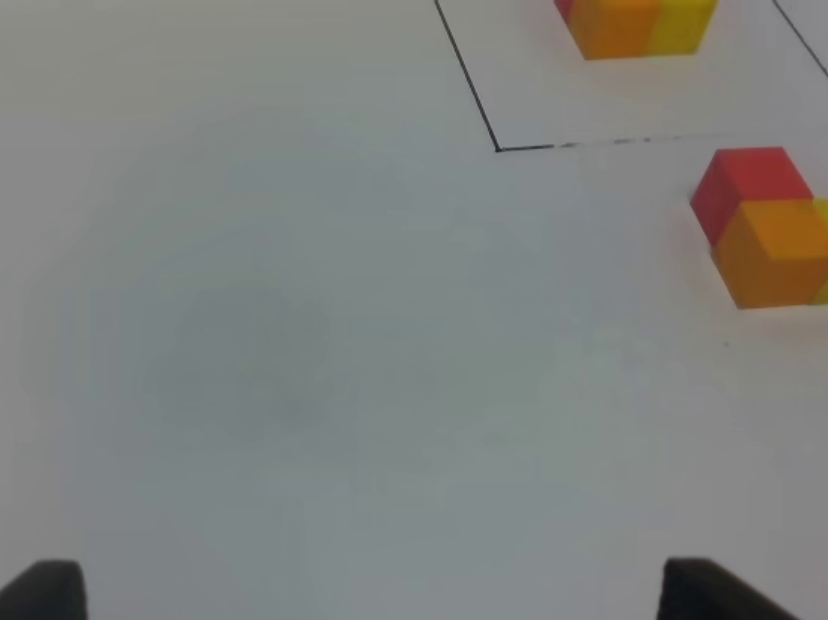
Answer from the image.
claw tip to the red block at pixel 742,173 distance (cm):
43.2
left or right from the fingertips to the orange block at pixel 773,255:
right
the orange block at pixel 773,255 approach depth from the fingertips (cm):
33.5
